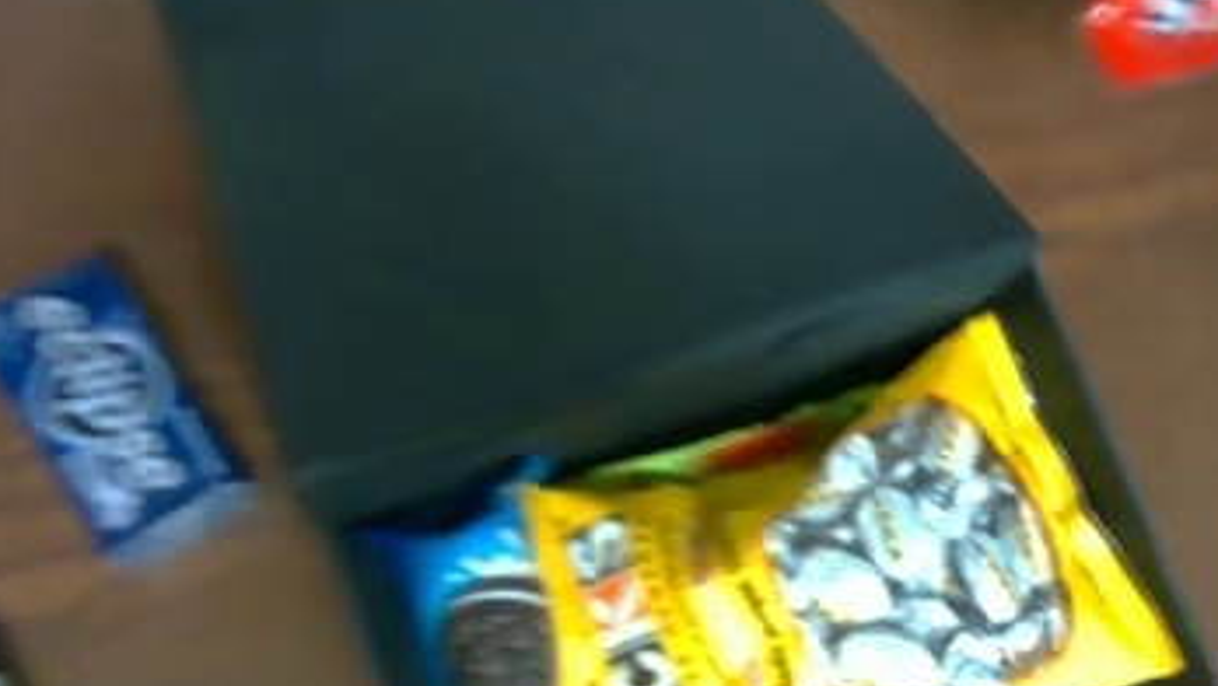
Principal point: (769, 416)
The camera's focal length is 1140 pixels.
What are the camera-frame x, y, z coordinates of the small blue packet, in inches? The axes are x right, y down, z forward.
(-6.8, -0.1, 11.6)
